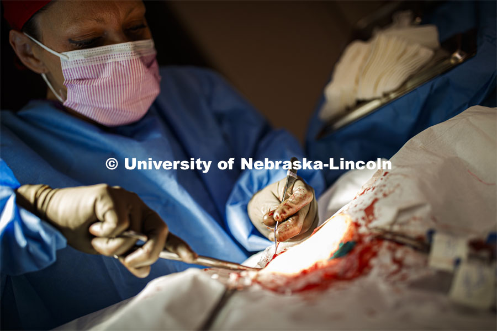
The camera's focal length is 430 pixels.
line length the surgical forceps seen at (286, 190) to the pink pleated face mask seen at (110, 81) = 25.5 centimeters.
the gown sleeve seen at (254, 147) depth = 71.7 centimeters.
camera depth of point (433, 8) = 72.9 centimeters.
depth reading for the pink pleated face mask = 53.7 centimeters.
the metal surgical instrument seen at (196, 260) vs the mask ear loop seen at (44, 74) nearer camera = The metal surgical instrument.
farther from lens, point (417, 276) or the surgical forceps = The surgical forceps.
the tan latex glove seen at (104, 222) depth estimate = 41.1 centimeters.
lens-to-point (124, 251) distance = 42.0 centimeters.
